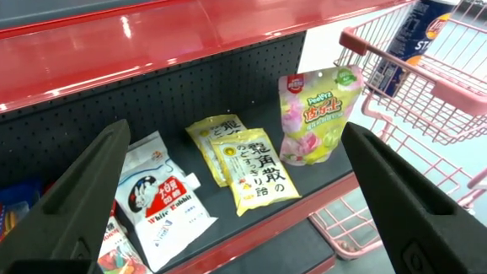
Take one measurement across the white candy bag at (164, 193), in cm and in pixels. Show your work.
Physical span ≈ 12.1 cm
Endpoints: (129, 218), (185, 180)
Span in pixels = √((185 - 129)² + (218 - 180)²) = 68 px
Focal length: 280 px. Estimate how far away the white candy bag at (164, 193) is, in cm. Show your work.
Distance from the camera = focal length · physical span / span in pixels = 280 · 12.1 / 68 = 49.8 cm
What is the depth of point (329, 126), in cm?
56.4
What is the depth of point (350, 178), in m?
0.600
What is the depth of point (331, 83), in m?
0.525
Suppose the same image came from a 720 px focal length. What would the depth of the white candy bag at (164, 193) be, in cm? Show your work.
Distance from the camera = focal length · physical span / span in pixels = 720 · 12.1 / 68 = 128.1 cm
